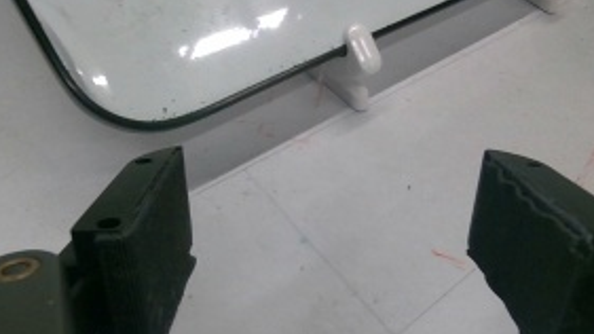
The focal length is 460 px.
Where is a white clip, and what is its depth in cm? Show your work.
Pixel: (343, 72)
Edges: (337, 92), (378, 46)
Apparent size = √((378 - 337)² + (92 - 46)²) = 62 px
True size ≈ 3.0 cm
Distance from the camera = focal length · true size / apparent size = 460 · 3.0 / 62 = 22.3 cm
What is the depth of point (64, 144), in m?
0.197
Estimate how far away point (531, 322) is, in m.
0.089
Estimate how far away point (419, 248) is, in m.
0.185
